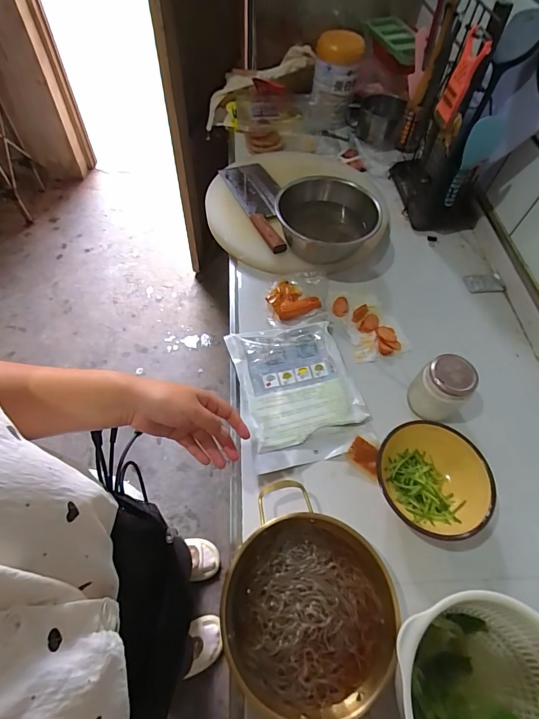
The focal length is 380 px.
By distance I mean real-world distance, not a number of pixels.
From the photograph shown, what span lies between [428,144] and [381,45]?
0.990 ft

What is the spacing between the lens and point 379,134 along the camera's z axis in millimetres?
1169

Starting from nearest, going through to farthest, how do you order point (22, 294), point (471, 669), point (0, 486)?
point (0, 486)
point (471, 669)
point (22, 294)

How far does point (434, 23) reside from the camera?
897 millimetres

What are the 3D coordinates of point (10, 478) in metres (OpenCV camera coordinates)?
(-0.173, 0.080, 0.252)

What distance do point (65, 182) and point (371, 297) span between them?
2.22 meters

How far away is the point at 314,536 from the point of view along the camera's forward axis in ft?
1.79

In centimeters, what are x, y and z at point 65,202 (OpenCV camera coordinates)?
(-122.1, -93.9, 226.3)

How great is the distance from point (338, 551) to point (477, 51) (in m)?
0.90

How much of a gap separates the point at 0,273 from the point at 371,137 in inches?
76.36

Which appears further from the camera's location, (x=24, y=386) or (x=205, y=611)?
(x=205, y=611)

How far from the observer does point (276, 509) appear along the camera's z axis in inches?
23.32

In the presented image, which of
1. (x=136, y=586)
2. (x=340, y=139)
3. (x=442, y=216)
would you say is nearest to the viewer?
(x=136, y=586)

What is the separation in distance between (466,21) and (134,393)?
3.105 feet

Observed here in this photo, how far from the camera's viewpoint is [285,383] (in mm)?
692

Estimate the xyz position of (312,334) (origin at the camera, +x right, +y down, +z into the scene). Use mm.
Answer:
(86, -51, 753)

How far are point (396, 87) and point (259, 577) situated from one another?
1.29m

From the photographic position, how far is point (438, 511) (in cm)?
57.0

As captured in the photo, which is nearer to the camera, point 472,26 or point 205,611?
point 472,26

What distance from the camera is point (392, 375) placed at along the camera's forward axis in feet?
2.45

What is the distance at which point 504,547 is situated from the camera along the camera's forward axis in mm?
573

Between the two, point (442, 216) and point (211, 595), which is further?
point (211, 595)

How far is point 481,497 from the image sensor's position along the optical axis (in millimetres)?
571
